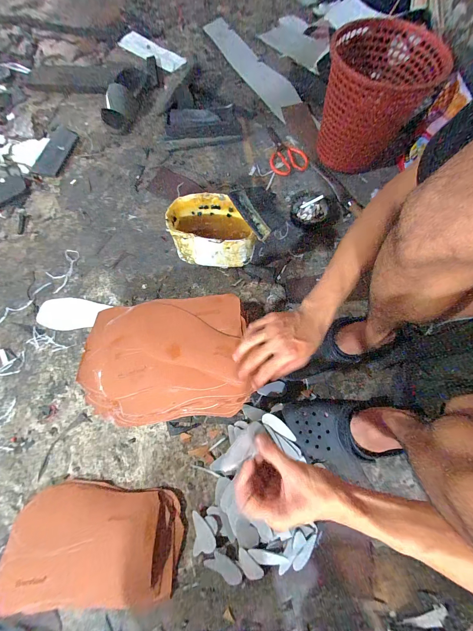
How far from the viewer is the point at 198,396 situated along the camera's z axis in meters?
0.445

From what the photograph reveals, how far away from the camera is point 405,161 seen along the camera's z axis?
699mm

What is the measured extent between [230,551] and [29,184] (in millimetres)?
1063

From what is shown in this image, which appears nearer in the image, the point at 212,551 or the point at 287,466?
the point at 287,466

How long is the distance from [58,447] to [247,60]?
1281 mm

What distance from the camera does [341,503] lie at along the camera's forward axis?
28.6 cm

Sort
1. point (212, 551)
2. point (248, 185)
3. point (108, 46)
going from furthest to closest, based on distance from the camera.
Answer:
point (108, 46)
point (248, 185)
point (212, 551)

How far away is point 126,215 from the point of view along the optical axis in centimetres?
70.1

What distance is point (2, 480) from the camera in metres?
0.504

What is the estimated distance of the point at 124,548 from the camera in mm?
458

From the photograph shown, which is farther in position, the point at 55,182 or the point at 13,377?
the point at 55,182

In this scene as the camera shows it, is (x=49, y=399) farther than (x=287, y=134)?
No

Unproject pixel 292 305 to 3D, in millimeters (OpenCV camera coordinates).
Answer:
(139, -24, 625)

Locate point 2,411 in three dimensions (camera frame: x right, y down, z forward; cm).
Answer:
(-50.8, 20.8, 54.5)

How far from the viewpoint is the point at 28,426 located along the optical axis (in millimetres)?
540

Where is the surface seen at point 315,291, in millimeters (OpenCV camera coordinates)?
(130, -40, 415)

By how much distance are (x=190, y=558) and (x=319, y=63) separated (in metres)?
1.466

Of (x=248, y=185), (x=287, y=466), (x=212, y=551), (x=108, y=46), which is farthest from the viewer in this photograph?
(x=108, y=46)

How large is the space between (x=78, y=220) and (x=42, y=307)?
0.264 metres

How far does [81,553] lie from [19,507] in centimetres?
16.1

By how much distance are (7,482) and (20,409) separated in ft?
0.451

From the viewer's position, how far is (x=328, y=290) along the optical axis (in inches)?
15.91

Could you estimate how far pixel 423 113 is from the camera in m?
0.656
